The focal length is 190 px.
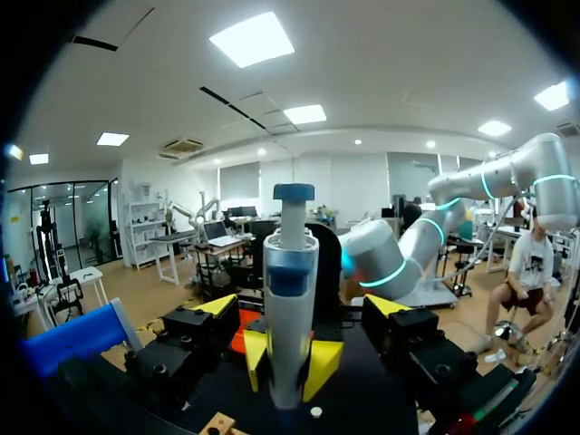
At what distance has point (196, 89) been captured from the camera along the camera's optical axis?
62.79 inches

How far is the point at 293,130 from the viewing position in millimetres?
3494

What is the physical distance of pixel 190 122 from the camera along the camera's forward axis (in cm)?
244.2

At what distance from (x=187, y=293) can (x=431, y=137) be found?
5.26 meters

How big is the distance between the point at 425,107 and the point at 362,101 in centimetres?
105.2

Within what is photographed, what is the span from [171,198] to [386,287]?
18.397ft

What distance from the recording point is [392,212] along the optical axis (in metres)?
4.57

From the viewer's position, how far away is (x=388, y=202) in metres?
4.77

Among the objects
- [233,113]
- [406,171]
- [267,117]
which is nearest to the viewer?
[233,113]

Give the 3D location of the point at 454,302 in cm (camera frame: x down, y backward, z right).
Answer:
(84.0, -149.6, 172.2)

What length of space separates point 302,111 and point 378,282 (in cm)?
292.3

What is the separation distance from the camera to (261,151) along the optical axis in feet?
15.05

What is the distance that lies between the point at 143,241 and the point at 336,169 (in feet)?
17.04

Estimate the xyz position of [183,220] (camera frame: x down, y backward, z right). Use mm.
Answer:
(-172, -4764, -3292)

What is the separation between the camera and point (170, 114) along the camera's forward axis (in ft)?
6.48

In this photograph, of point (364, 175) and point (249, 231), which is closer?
point (364, 175)

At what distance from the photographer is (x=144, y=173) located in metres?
3.49

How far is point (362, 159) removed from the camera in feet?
15.64

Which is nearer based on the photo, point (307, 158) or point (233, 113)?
point (233, 113)

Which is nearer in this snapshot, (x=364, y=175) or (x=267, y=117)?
(x=267, y=117)

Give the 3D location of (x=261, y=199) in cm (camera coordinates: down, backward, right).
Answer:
(-81.2, -570.4, -114.6)

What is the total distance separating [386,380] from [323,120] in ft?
11.78

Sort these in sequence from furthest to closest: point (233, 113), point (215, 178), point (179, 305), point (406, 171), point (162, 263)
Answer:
1. point (215, 178)
2. point (406, 171)
3. point (162, 263)
4. point (233, 113)
5. point (179, 305)
